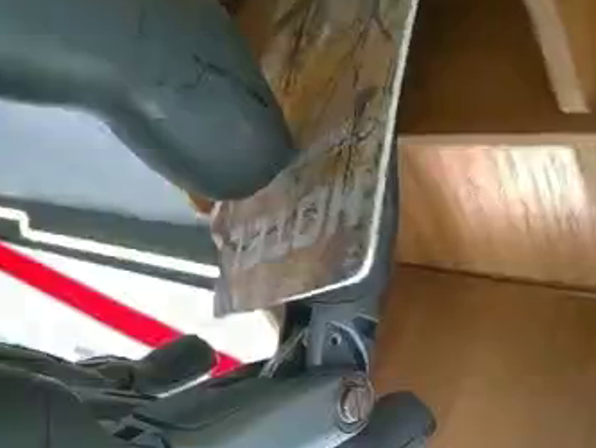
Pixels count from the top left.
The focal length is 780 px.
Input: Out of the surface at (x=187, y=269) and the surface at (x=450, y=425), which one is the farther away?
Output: The surface at (x=187, y=269)
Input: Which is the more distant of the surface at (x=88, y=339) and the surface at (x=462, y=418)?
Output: The surface at (x=88, y=339)
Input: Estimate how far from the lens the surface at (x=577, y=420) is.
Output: 21.6 centimetres
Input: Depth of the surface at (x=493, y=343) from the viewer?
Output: 24.2 centimetres
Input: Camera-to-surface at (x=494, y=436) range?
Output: 22.8 centimetres
